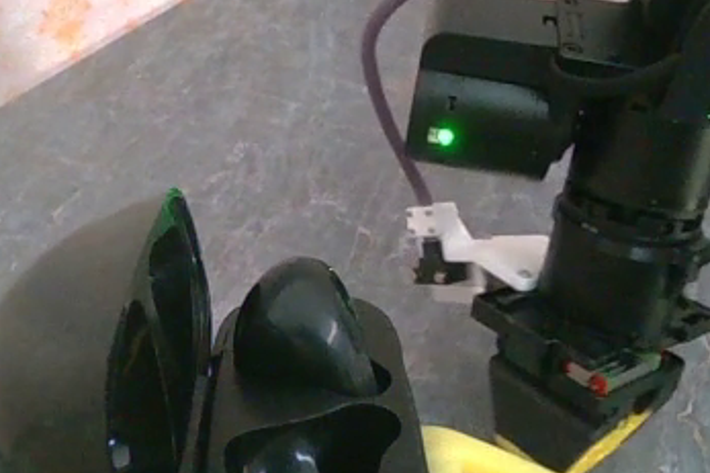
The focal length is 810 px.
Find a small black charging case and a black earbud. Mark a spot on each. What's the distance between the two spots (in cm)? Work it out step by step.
Small black charging case: at (115, 420), depth ≈ 5.9 cm
Black earbud: at (297, 336), depth ≈ 7.8 cm
Gap across the image ≈ 1.4 cm
Depth gap = 7.8 - 5.9 = 1.9 cm
Total distance = √(gap across the image² + depth gap²) = √(1.4² + 1.9²) = 2.4 cm
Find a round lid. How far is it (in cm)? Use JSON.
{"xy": [93, 349], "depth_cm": 6.1}
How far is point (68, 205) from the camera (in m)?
0.576
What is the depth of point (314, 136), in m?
0.621
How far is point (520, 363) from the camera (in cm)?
33.7
